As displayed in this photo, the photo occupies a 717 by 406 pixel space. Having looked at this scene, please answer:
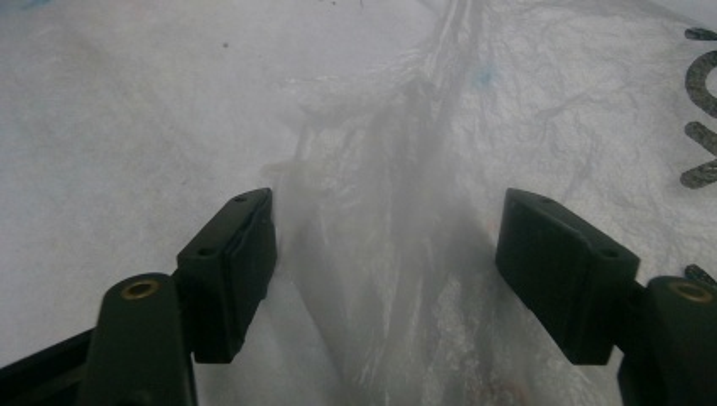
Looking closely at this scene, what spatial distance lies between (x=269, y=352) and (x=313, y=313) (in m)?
0.014

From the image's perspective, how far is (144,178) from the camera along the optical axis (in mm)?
118

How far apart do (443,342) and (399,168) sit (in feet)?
0.174

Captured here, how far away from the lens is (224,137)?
125mm

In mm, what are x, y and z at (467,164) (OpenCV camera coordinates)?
(35, -12, 116)

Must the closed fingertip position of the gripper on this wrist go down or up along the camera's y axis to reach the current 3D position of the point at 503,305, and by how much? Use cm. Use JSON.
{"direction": "down", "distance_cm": 2.0}

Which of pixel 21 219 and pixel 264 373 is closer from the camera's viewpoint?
pixel 264 373

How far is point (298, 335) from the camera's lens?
0.094m

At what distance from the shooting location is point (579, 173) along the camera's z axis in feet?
0.372

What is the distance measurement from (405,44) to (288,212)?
3.22 inches

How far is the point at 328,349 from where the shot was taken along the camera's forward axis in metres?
0.093

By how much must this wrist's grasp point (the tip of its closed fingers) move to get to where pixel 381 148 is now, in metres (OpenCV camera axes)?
(-0.001, -0.025, 0.009)

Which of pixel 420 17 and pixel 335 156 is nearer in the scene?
pixel 335 156

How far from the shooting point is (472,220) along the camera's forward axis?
0.108 m

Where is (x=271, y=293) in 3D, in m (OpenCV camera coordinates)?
(-0.023, 0.025, 0.100)

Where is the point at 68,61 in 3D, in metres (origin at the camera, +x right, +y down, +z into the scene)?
(-0.112, -0.055, 0.141)

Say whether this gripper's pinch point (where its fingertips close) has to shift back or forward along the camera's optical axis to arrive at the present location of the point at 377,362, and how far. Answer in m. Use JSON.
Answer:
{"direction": "back", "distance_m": 0.021}

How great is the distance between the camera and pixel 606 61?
13.4 cm

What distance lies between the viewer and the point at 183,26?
15.0 centimetres

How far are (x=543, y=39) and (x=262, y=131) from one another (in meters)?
0.112

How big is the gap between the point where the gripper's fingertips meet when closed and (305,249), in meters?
0.026

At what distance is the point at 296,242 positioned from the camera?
10.6 cm

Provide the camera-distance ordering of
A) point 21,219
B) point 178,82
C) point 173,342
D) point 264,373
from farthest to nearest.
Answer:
point 178,82 → point 21,219 → point 264,373 → point 173,342

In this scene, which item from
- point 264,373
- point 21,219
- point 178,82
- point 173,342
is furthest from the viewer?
point 178,82

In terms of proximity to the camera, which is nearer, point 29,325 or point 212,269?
point 212,269

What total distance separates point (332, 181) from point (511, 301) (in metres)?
0.062

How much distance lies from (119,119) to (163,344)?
0.109 m
